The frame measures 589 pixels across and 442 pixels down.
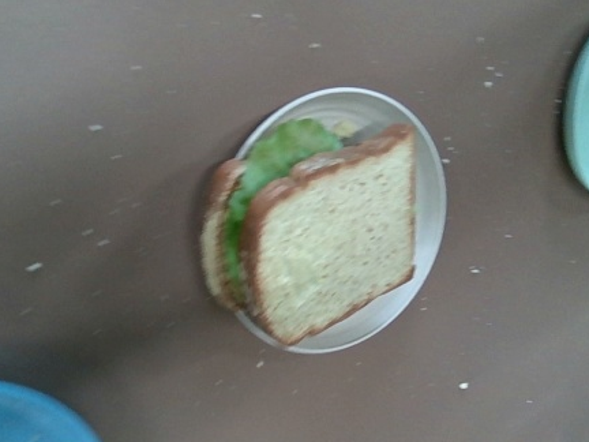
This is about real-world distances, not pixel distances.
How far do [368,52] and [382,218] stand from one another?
13.6 cm

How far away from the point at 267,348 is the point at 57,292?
16.5cm

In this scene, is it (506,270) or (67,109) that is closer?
(67,109)

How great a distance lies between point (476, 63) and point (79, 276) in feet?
1.173

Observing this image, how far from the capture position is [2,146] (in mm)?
301

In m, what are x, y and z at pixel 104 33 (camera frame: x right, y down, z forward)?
(-0.112, -0.110, 0.316)

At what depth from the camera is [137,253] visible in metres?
0.350

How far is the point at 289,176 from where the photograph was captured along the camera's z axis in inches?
12.19

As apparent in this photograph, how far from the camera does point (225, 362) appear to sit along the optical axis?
1.310 ft

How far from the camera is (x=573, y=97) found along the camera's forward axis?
50.1 centimetres

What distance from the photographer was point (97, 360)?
1.148ft

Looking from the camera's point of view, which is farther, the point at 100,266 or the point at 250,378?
the point at 250,378

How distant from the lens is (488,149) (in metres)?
0.485

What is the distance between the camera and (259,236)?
0.942 ft

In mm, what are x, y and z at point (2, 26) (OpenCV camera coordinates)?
(-160, -106, 291)

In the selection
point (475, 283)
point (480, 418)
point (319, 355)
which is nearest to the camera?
point (319, 355)

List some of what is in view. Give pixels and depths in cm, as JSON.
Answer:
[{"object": "sandwich", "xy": [331, 235], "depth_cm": 32.1}, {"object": "plate", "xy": [427, 188], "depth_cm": 43.9}]

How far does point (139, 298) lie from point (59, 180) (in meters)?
0.093
